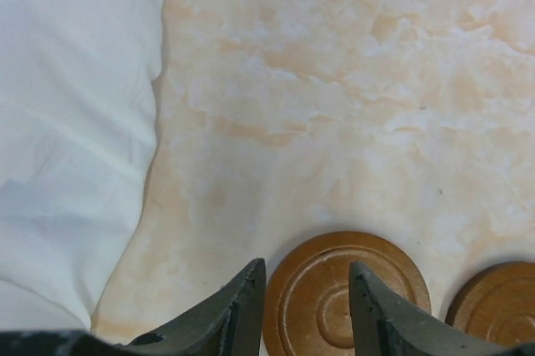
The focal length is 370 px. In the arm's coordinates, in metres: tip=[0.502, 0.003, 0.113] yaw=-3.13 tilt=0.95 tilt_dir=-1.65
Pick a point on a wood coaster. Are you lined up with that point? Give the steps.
Wood coaster: at (307, 330)
Spot straight below the gripper: (294, 264)
Offset right in the picture ~ 0.009 m
Offset up in the picture ~ -0.042 m
Picture right, in the arm's axes = (cos(yaw), sin(yaw)) = (cos(-3.13), sin(-3.13)) = (-1.000, -0.012)
Picture up, in the arm's axes = (-sin(yaw), cos(yaw)) = (0.012, -1.000)
Move = offset right * picture right + offset up * picture up = 0.009 * (-1.000, -0.012) + (-0.042) * (0.012, -1.000) = (-0.010, 0.042) m
Target = tip + move = (0.502, 0.003) + (-0.010, 0.042) = (0.492, 0.045) m
Distance to move = sqrt((-0.010)**2 + 0.042**2) = 0.043 m
Lined up (within 0.02 m)? 0.043 >= 0.02, so no
